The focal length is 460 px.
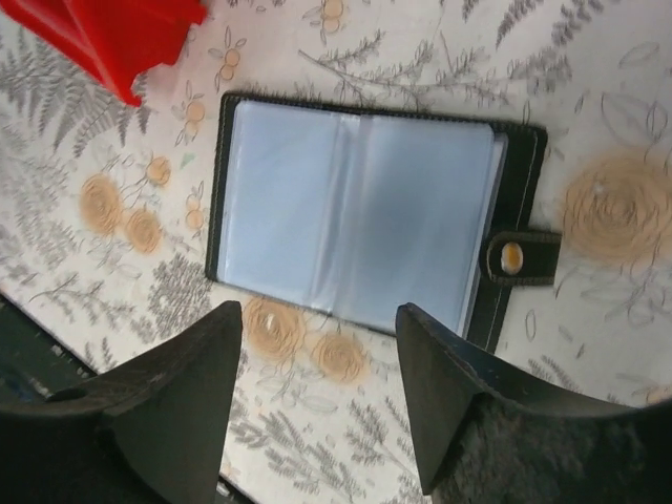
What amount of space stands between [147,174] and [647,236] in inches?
10.17

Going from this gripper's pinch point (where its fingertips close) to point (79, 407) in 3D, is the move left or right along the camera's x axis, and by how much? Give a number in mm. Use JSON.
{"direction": "left", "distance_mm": 30}

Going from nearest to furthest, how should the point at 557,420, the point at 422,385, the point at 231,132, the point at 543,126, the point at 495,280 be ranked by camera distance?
the point at 557,420, the point at 422,385, the point at 495,280, the point at 543,126, the point at 231,132

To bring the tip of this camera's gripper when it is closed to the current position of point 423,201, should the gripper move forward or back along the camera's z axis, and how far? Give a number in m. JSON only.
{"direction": "forward", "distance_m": 0.048}

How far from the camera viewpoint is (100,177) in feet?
0.96

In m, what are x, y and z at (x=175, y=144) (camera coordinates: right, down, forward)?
(-0.094, -0.063, 0.263)

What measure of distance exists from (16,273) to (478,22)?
0.36m

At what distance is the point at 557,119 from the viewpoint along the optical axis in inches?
7.27

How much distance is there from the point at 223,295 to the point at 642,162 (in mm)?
211

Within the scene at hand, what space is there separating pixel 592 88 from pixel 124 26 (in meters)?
0.20

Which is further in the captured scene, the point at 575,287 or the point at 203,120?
the point at 203,120

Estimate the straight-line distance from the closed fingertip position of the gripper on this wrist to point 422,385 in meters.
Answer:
0.05

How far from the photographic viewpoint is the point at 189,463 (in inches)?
3.55

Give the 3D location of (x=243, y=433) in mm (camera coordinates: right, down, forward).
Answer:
(-56, 109, 268)

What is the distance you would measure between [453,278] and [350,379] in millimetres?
80

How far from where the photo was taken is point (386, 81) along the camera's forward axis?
0.21 meters

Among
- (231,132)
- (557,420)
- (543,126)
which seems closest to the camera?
(557,420)

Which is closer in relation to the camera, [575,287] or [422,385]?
[422,385]

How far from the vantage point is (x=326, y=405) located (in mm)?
243

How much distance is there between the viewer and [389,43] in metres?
0.21

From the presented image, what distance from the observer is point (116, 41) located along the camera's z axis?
0.21 metres

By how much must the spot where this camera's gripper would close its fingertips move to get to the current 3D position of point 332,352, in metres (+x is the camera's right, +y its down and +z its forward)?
(0.004, 0.033, 0.089)

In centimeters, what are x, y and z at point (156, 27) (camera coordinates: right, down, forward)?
(-9.1, -11.4, 22.8)

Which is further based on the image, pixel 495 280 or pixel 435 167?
pixel 435 167

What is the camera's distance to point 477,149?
0.19 m

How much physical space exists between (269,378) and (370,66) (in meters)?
0.17

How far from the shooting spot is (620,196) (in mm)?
179
